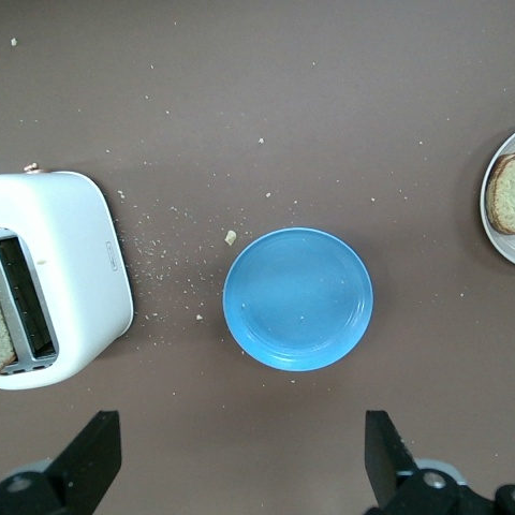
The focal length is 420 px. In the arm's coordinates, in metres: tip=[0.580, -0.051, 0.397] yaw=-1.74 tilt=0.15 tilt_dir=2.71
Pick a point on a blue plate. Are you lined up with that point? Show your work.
Blue plate: pixel (296, 299)
Going straight down, the gripper lands at: (274, 241)
Offset right in the image ≈ 0.028 m
Offset up in the image ≈ -0.081 m
Image right, in the arm's axes = (cos(yaw), sin(yaw)) = (cos(-1.74), sin(-1.74)) = (-0.168, -0.986)
Image up, in the arm's axes = (-sin(yaw), cos(yaw)) = (0.986, -0.168)
Move = offset right × image right + offset up × image up = 0.028 × (-0.168, -0.986) + (-0.081) × (0.986, -0.168) = (-0.085, -0.014) m
Target = tip + move = (0.580, -0.051) + (-0.085, -0.014) = (0.495, -0.065) m
Distance to move = √((-0.085)² + (-0.014)²) = 0.086 m
Lined up (within 0.02 m)? 0.086 ≥ 0.02, so no
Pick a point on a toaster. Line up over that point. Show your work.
Toaster: pixel (42, 230)
Going straight down, the gripper lands at: (274, 241)
Offset right in the image ≈ -0.221 m
Offset up in the image ≈ 0.040 m
Image right, in the arm's axes = (cos(yaw), sin(yaw)) = (cos(-1.74), sin(-1.74)) = (-0.168, -0.986)
Image up, in the arm's axes = (-sin(yaw), cos(yaw)) = (0.986, -0.168)
Move = offset right × image right + offset up × image up = -0.221 × (-0.168, -0.986) + 0.040 × (0.986, -0.168) = (0.077, 0.211) m
Target = tip + move = (0.580, -0.051) + (0.077, 0.211) = (0.657, 0.160) m
Distance to move = √(0.077² + 0.211²) = 0.225 m
Lined up already (within 0.02 m)? 0.225 ≥ 0.02, so no
